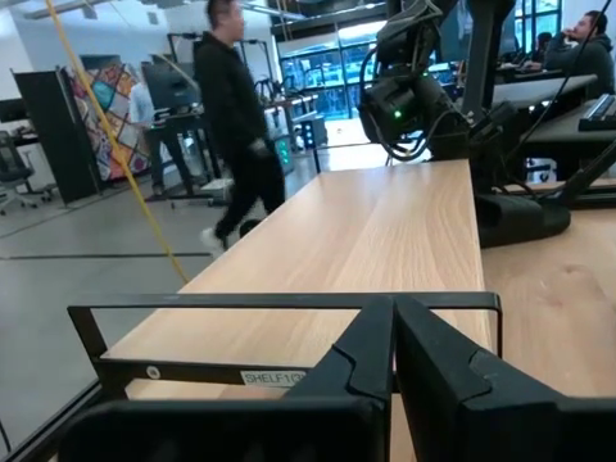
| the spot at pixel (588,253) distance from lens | 527 mm |
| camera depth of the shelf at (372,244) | 307 mm |
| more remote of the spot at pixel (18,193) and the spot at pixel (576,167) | the spot at pixel (18,193) |
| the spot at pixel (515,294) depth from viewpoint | 472 mm |
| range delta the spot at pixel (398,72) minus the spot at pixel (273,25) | -4201 mm |
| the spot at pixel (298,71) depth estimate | 4697 mm |
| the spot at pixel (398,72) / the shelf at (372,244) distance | 333 mm |
